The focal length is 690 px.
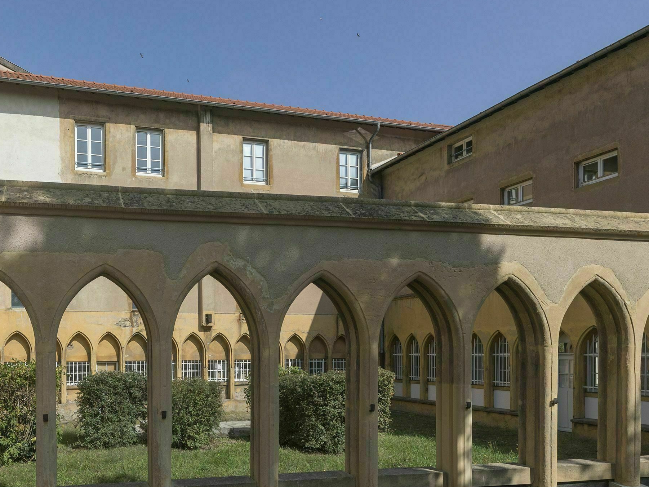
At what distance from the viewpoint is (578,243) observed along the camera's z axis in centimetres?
877

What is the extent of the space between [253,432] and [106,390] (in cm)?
544

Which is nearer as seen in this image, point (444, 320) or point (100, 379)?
point (444, 320)

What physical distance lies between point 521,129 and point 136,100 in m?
10.7

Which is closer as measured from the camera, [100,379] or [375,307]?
[375,307]

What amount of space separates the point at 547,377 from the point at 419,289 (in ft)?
6.16

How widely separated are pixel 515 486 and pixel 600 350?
2.09 meters

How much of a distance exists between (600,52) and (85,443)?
45.8 feet

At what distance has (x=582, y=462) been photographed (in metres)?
8.84

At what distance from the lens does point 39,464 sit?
6.52 metres

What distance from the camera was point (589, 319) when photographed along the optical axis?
1480 centimetres

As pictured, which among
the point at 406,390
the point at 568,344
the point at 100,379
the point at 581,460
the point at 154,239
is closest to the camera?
the point at 154,239

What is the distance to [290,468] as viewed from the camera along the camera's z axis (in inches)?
412

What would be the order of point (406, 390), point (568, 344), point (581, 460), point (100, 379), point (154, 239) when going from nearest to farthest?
point (154, 239) → point (581, 460) → point (100, 379) → point (568, 344) → point (406, 390)

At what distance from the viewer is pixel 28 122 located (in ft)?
62.2

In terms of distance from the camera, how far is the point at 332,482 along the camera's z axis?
769 cm

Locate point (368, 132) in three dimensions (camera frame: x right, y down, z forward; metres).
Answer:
(1.37, -3.61, 23.32)

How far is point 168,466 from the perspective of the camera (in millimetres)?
7008

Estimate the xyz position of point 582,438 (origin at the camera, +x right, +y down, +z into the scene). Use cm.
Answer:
(528, 405, 1432)

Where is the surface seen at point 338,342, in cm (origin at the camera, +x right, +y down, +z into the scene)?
(41, 318, 2170)

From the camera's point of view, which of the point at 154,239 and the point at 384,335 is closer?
the point at 154,239

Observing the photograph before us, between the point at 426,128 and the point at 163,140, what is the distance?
9.16 metres

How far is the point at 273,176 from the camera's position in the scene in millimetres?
21642
